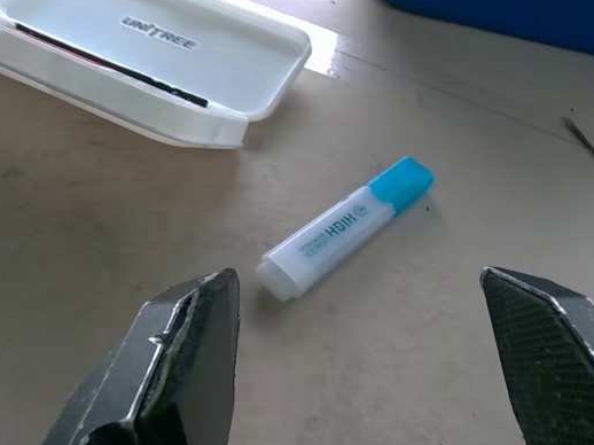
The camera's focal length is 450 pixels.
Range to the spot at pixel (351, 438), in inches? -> That's 6.2 in.
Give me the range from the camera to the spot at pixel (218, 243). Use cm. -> It's about 19.9 cm away.
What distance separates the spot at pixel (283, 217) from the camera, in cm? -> Around 21.1 cm.
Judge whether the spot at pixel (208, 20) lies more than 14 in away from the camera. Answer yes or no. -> No
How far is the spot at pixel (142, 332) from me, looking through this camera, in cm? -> The spot at pixel (142, 332) sits about 6.9 cm away.
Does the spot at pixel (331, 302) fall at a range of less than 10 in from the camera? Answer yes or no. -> Yes
